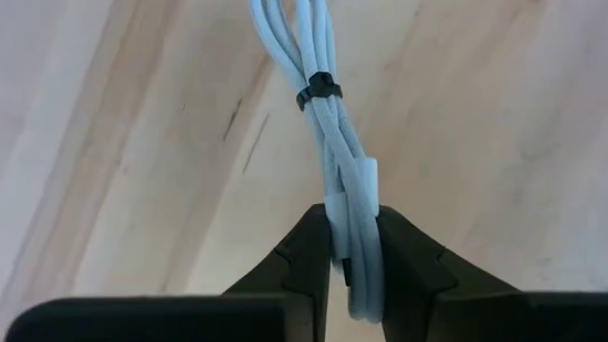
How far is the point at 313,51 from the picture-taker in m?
0.10

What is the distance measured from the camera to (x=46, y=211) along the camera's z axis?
15.3 centimetres

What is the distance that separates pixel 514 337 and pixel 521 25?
0.437 ft

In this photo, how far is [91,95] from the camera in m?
0.15

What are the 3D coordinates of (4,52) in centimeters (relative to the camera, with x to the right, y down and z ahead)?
(-12.1, -4.8, 15.0)

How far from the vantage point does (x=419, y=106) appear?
136 mm

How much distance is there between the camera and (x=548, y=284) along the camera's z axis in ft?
0.44

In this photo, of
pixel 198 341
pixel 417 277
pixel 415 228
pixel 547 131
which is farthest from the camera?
pixel 547 131

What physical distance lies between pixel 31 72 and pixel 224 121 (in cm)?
8.2

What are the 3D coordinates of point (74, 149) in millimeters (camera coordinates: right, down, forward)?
(-93, -9, 150)

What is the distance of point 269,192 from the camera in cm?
14.3

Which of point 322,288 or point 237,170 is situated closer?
point 322,288

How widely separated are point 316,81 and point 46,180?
0.13 m

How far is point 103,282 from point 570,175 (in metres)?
0.19

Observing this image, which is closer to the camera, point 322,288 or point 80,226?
point 322,288

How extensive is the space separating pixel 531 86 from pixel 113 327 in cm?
15.1

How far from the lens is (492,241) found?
13.6cm

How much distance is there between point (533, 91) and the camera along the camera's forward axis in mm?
132

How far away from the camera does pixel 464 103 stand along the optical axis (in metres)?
0.14

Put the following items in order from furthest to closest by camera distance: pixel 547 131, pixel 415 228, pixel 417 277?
pixel 547 131 → pixel 415 228 → pixel 417 277

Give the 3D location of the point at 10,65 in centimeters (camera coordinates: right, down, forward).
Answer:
(-11.9, -4.3, 15.0)

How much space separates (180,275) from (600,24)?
19.1 cm

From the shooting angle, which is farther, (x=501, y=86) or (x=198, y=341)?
(x=501, y=86)
